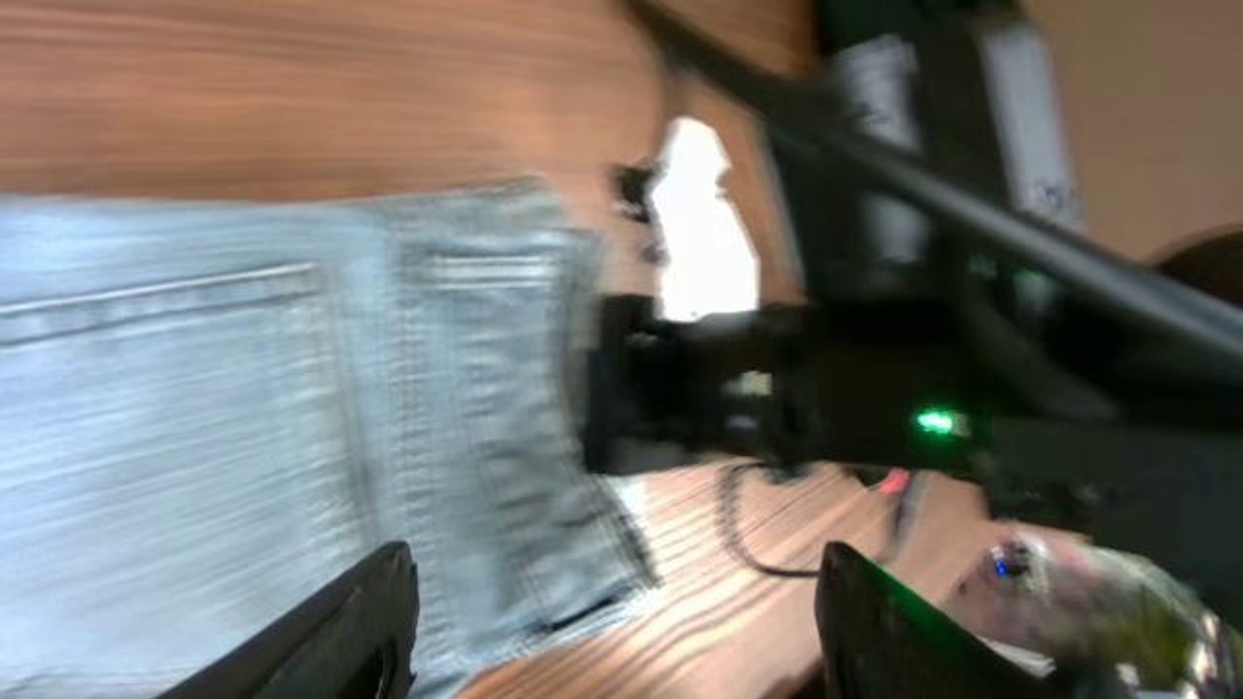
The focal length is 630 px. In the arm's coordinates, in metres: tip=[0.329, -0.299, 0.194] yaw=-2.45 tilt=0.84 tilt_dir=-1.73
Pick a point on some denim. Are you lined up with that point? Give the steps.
Denim: at (292, 387)
Going straight down, the gripper lands at: (290, 453)
Error right in the picture ≈ 0.000 m
Error up in the picture ≈ 0.026 m
Picture right, in the arm's axes = (cos(yaw), sin(yaw)) = (cos(-2.45), sin(-2.45)) = (-0.770, -0.638)
Picture up, in the arm's axes = (-sin(yaw), cos(yaw)) = (0.638, -0.770)
Move = error right × picture right + error up × picture up = 0.000 × (-0.770, -0.638) + 0.026 × (0.638, -0.770) = (0.017, -0.020) m
Goal = tip + move = (0.329, -0.299) + (0.017, -0.020) = (0.346, -0.319) m
Distance to move = √(0.017² + (-0.020)²) = 0.026 m
Lined up (within 0.02 m)? 0.026 ≥ 0.02, so no
